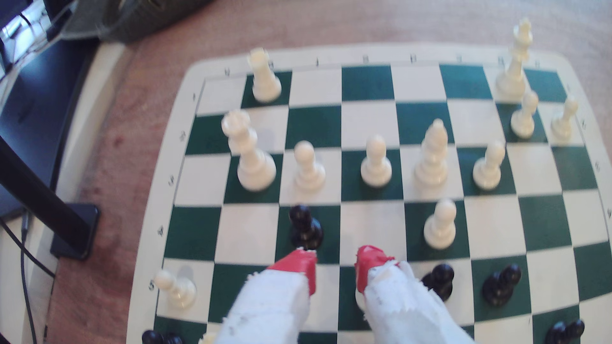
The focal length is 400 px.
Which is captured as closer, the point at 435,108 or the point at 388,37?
the point at 435,108

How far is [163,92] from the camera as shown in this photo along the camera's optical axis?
29.7 centimetres

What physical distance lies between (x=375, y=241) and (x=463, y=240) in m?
0.049

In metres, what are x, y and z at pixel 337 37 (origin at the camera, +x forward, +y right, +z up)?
(0.300, 0.013, 0.116)

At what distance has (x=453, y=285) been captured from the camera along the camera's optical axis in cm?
19.2

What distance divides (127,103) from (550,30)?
39.5cm

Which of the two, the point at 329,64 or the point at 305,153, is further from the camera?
the point at 329,64

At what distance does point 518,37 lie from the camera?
217mm

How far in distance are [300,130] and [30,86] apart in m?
0.401

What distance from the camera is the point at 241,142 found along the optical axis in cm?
20.5

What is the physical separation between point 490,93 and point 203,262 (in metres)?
0.222

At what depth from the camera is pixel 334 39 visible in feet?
0.980

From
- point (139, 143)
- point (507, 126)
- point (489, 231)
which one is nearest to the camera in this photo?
point (489, 231)

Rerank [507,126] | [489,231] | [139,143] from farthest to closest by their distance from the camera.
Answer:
[139,143]
[507,126]
[489,231]

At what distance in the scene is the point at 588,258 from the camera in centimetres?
18.2

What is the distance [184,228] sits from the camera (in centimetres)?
23.1

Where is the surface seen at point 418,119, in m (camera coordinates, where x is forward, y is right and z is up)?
(0.248, 0.063, 0.039)

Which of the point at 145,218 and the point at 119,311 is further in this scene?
the point at 145,218

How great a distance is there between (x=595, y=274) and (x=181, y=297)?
249 millimetres

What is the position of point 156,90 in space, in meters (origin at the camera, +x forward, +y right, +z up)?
(0.300, -0.140, 0.076)

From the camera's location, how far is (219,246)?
222 mm

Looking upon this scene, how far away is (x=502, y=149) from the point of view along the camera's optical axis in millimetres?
196

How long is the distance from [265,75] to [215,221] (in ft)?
0.337
